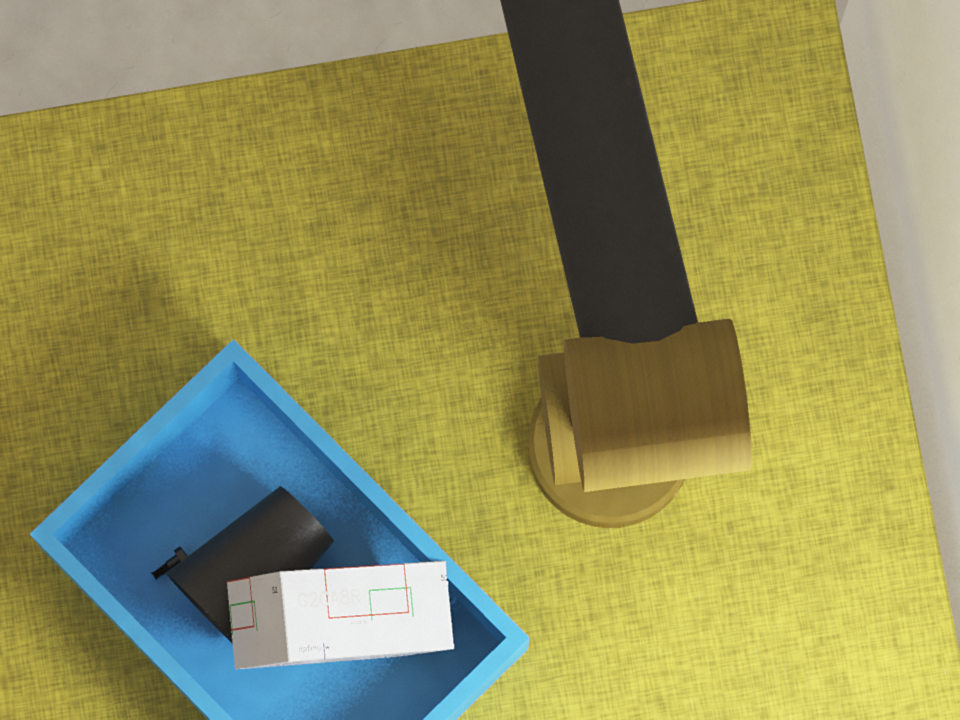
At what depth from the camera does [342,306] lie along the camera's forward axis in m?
3.076

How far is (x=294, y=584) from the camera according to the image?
2897mm

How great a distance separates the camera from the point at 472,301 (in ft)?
10.095

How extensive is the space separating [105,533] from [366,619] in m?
0.233

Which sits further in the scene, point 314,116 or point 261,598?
point 314,116

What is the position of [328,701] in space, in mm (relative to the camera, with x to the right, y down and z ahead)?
(-109, 246, 3022)

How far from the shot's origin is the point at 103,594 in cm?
296.3

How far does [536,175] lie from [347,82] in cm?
15.6

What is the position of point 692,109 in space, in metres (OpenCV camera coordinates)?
(0.157, -0.185, 3.103)

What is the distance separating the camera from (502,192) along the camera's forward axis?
3.092 metres

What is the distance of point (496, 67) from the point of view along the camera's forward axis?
3.108 m

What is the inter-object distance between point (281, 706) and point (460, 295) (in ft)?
1.076

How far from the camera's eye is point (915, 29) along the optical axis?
2914 millimetres

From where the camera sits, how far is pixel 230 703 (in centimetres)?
302.2

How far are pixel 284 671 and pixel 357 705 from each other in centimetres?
5.8
